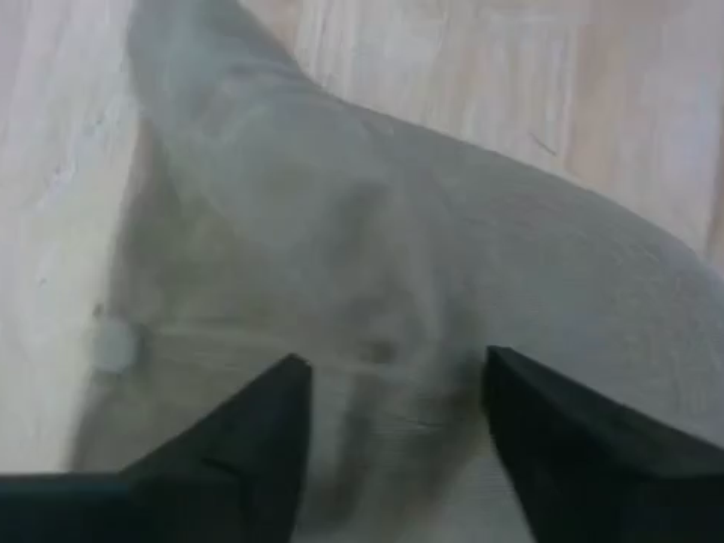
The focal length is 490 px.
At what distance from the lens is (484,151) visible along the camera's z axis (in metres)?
0.14

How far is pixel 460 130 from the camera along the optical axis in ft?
0.51

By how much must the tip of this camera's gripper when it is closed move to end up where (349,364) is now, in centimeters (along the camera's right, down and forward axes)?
(-1.1, 0.4, 1.8)

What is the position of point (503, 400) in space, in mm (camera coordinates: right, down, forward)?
(27, 25, 96)

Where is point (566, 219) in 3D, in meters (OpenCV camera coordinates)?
(0.054, -0.014, 0.130)

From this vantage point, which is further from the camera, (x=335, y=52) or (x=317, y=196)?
(x=335, y=52)

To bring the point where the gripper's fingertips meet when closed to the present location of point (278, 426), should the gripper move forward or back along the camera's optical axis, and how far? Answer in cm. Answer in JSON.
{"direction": "back", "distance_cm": 3.6}

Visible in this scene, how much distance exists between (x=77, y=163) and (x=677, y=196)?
0.19 m

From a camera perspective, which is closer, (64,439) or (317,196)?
(317,196)

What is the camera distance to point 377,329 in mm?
126

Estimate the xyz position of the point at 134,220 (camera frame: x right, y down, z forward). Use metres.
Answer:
(-0.068, -0.015, 0.143)

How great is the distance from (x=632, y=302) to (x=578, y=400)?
6.1 centimetres

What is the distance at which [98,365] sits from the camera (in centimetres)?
14.5

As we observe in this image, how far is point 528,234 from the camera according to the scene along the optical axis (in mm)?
128

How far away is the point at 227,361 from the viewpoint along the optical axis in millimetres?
135

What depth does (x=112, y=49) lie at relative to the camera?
16.1 centimetres

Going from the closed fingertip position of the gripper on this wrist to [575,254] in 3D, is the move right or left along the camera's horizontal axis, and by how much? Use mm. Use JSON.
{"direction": "right", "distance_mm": 48}

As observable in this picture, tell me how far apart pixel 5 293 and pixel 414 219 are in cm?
13.6

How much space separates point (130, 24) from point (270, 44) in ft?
0.16

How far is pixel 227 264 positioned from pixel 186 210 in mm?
21

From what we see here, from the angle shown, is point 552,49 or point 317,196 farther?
point 552,49

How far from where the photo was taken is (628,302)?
127 millimetres

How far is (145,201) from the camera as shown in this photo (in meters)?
0.14

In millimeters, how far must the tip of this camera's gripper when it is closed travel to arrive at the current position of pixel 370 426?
30

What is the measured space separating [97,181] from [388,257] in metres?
0.10
